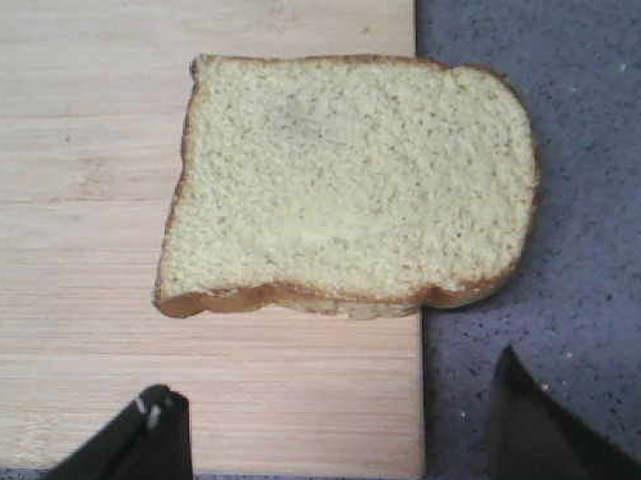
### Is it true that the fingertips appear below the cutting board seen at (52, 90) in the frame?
Yes.

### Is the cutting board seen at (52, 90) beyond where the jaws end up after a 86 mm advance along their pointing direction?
Yes.

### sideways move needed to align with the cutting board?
Left by 132 mm.

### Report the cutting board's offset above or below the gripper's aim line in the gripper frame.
Up by 37 mm.

